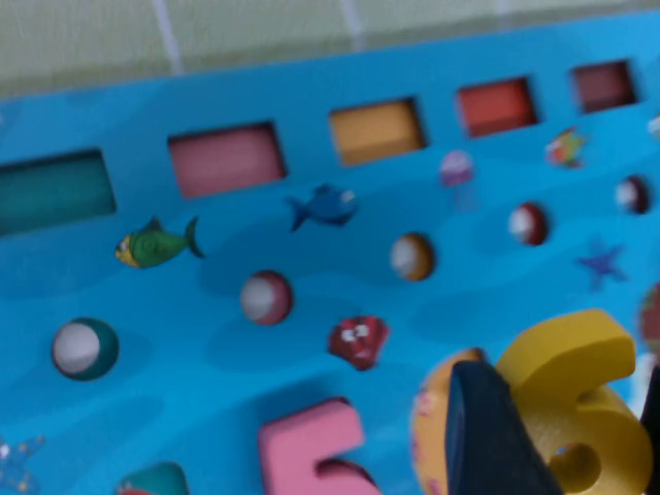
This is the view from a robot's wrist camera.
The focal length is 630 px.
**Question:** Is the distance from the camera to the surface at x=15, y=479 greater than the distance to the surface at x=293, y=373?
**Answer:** no

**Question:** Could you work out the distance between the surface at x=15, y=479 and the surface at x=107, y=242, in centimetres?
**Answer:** ~5 cm

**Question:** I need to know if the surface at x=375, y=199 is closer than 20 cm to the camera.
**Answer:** yes

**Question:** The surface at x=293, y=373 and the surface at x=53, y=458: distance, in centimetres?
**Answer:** ~5 cm

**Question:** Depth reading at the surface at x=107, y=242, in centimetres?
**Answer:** ~13 cm

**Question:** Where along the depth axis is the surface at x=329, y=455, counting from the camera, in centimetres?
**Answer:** ~13 cm

